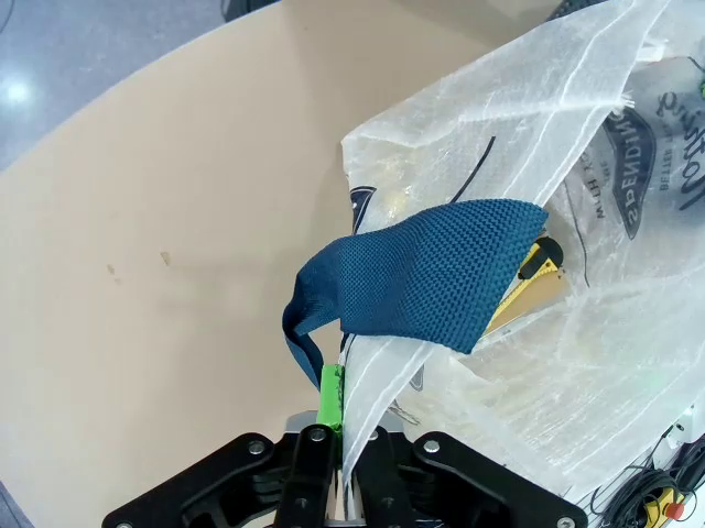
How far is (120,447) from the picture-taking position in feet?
1.078

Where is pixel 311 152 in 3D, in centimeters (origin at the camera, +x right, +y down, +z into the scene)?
(-3.8, -10.9, 35.8)

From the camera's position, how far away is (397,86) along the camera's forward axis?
0.370 m

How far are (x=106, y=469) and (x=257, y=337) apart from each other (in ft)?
0.750

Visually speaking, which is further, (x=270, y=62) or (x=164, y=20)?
(x=164, y=20)

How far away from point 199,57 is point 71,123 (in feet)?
0.503

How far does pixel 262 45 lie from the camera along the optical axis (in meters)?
0.352

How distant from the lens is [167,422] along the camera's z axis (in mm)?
337

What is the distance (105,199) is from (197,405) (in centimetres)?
21.6

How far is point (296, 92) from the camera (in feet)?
1.169

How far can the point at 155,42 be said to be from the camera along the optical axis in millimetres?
1161

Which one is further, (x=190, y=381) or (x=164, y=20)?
(x=164, y=20)

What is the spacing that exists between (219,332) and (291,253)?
0.097 m

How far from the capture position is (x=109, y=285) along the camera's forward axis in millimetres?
330

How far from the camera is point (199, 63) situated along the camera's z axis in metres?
0.342

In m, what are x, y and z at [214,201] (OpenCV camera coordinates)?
(-0.125, -0.062, 0.345)

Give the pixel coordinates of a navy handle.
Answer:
(429, 275)
